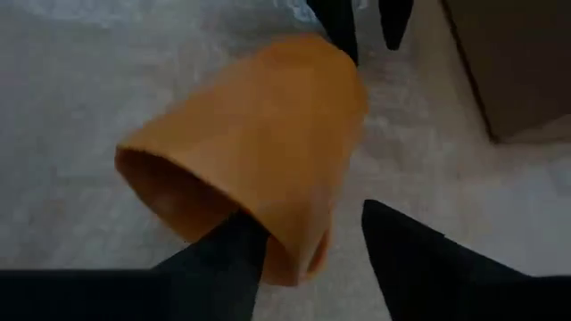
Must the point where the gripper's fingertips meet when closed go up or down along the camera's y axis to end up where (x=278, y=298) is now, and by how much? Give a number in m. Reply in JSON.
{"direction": "down", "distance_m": 0.057}

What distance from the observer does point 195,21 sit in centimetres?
21.4

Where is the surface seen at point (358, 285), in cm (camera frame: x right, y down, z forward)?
(4.5, 7.7, 17.9)

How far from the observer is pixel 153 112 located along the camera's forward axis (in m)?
0.177

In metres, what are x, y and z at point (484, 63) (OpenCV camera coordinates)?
(0.194, -0.096, 0.280)

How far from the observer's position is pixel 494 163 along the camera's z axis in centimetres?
26.7

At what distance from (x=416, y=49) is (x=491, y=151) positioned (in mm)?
122

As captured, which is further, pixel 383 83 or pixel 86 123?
pixel 383 83

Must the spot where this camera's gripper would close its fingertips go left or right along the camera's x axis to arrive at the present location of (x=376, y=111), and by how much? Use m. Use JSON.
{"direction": "right", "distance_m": 0.065}

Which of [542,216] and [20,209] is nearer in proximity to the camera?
[20,209]

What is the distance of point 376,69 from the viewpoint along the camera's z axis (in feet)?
0.852

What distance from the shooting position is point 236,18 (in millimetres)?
227

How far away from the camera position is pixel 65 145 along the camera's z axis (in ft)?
0.506

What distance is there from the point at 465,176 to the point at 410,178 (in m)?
0.061

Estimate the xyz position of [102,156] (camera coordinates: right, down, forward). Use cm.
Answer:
(-10.1, -0.3, 15.8)

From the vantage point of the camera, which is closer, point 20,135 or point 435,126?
point 20,135

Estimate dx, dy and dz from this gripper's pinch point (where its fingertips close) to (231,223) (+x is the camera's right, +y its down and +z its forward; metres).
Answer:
(-0.026, -0.001, -0.029)

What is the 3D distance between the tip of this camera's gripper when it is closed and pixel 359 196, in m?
0.103

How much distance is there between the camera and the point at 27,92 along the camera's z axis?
0.158 metres

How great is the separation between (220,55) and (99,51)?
0.076m

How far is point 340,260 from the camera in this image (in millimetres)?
181

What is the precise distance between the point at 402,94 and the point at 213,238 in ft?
0.781

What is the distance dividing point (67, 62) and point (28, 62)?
0.059ft

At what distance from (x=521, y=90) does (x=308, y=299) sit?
253 mm

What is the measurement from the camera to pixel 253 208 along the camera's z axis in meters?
0.084
